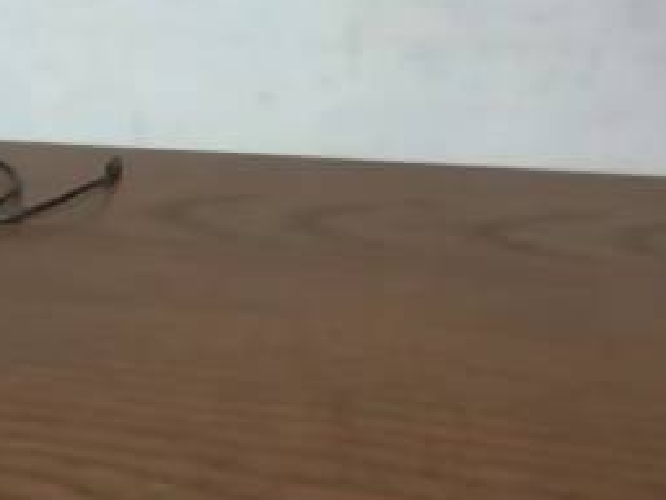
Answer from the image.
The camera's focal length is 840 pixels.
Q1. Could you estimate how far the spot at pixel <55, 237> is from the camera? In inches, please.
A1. 18.9

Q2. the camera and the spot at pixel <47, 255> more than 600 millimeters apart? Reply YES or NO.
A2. NO

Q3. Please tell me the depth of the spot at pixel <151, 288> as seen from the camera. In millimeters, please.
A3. 446

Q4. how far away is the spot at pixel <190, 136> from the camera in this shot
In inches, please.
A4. 23.9

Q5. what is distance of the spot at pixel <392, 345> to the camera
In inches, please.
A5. 16.9

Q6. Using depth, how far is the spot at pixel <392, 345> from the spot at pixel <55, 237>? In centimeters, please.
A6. 20.6

